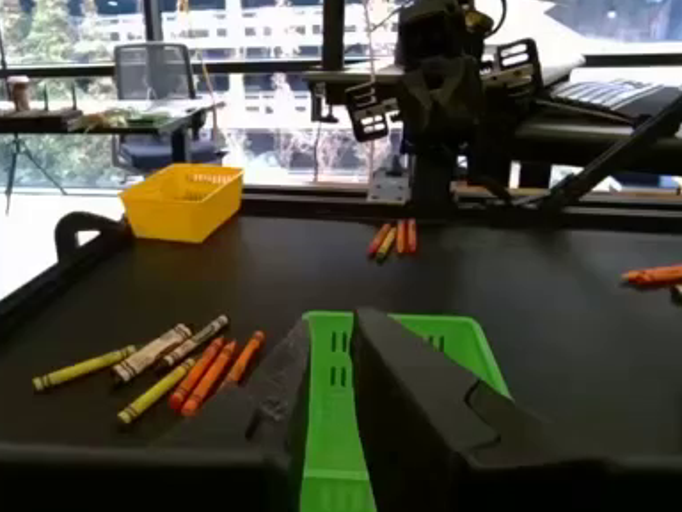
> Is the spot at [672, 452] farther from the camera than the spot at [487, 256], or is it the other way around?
The spot at [487, 256]
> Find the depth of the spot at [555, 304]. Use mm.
540mm
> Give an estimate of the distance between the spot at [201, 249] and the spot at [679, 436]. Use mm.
462mm
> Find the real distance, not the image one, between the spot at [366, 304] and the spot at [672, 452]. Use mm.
248mm
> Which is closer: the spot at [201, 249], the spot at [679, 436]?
The spot at [679, 436]
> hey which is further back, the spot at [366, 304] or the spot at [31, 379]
The spot at [366, 304]
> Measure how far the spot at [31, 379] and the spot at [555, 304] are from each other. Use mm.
441mm
